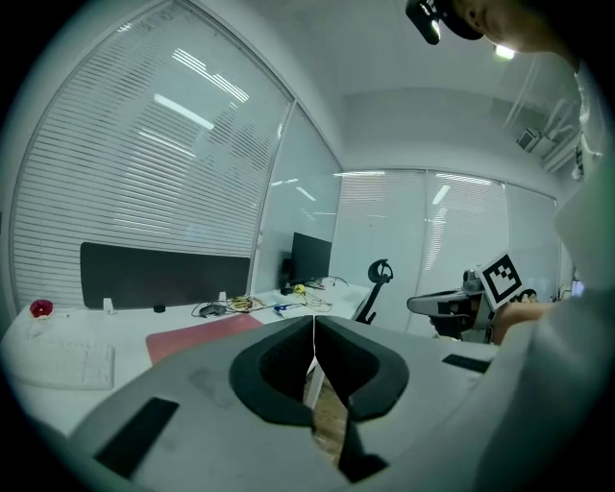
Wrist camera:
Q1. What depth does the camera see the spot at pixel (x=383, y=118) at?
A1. ~168.9 cm.

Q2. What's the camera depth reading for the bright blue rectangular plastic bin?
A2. This photo doesn't show any bright blue rectangular plastic bin.

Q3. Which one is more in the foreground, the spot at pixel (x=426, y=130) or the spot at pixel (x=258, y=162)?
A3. The spot at pixel (x=258, y=162).

